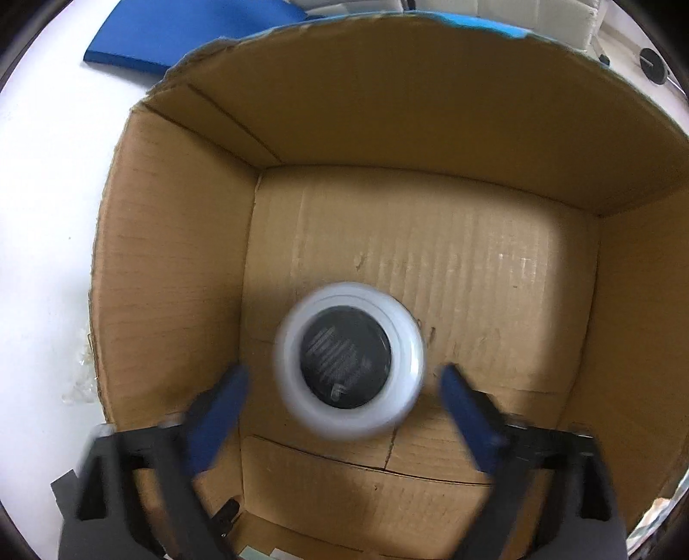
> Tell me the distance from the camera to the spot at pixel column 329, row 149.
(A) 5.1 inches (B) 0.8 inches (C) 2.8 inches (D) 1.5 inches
A
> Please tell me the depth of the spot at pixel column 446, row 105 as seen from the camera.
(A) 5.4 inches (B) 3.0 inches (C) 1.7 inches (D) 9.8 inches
B
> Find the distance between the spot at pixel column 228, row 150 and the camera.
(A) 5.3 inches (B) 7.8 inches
A
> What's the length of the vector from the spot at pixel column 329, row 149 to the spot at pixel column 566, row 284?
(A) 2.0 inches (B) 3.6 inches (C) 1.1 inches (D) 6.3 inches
D
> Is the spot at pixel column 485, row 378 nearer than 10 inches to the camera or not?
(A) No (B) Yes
B
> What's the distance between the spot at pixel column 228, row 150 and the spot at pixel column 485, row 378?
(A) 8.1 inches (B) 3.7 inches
A
